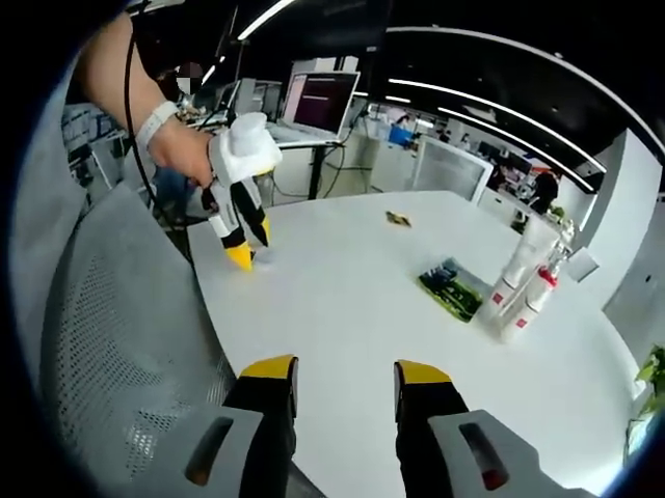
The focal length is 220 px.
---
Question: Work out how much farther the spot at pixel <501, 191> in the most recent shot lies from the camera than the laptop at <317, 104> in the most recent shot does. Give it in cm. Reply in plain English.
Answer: Around 145.4 centimeters, I think.

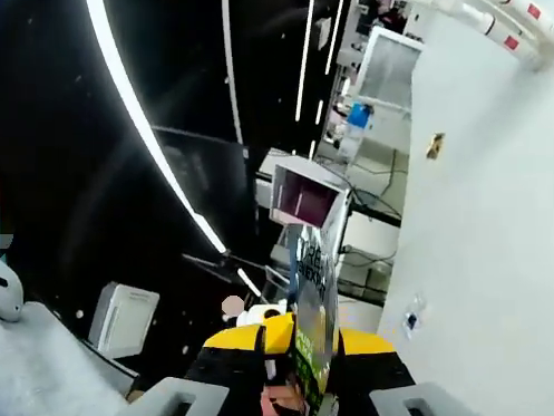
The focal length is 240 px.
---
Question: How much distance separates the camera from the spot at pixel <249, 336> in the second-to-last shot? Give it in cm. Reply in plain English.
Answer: Looks like 21.3 centimeters.

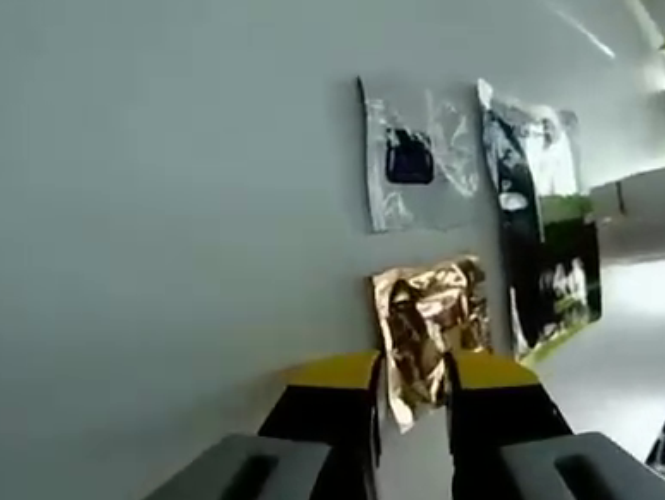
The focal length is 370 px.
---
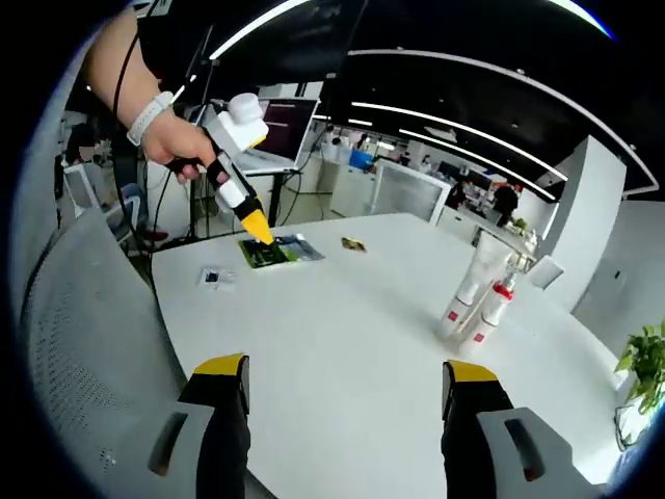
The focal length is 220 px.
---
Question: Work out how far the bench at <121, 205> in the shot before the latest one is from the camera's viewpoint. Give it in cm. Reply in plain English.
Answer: Depth: 9.4 centimeters.

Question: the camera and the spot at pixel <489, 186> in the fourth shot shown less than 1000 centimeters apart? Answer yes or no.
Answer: yes

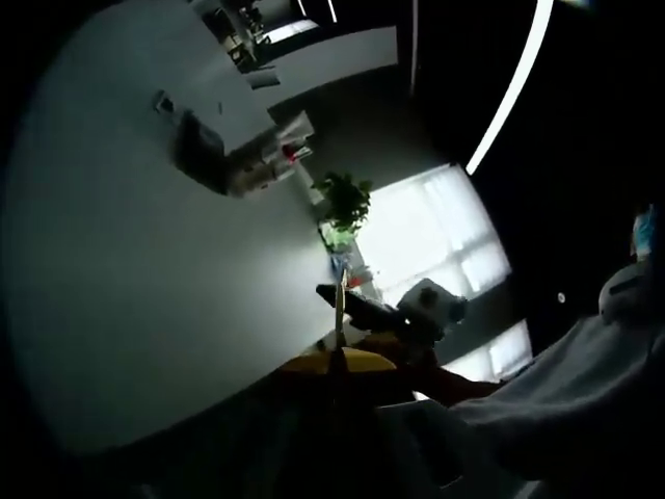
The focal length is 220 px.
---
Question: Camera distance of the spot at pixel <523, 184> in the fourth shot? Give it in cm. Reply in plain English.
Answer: The camera is 375.6 centimeters from the spot at pixel <523, 184> in the fourth shot.

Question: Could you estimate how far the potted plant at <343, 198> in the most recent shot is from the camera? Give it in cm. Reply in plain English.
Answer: It's roughly 124.3 centimeters from the lens.

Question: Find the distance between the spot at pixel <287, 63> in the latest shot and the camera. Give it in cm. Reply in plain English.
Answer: About 189.0 centimeters from the camera.

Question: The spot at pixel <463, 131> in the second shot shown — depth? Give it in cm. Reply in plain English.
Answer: Close to 29.2 centimeters.

